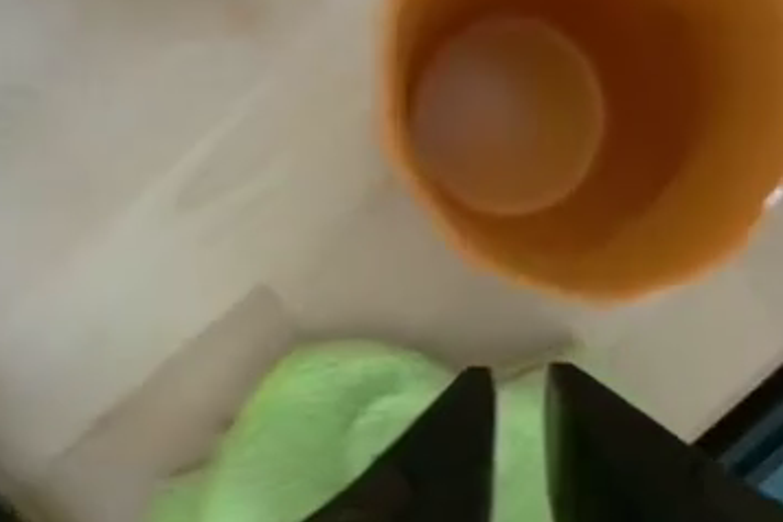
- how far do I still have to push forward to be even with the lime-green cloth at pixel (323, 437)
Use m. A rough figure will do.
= 0.09
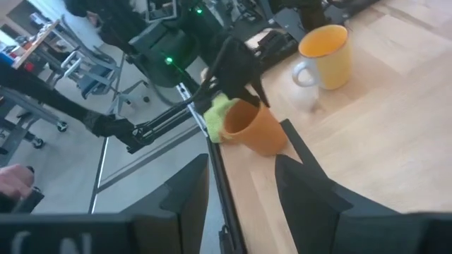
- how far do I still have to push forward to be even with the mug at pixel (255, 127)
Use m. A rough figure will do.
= 0.26
